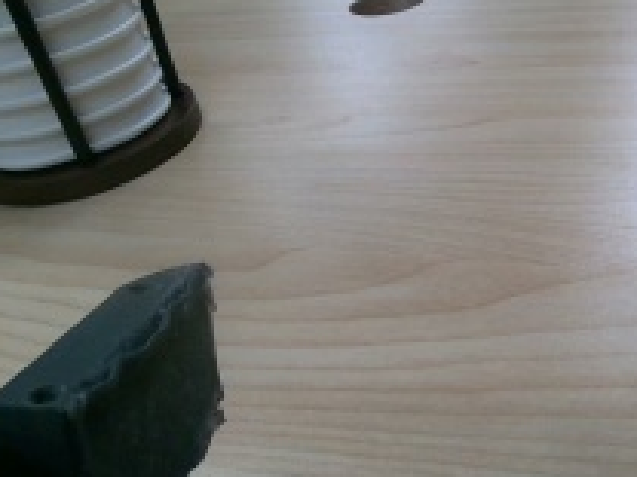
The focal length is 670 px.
Measured in 3D, the distance from the point at (267,233) to the point at (607,200) is 12 cm.
The point at (130,166) lies at a distance from the point at (494,139) of about 15 cm.
Along the camera's viewing axis, the point at (424,298) is 19 cm out.
The point at (494,139) is at a depth of 25 cm.
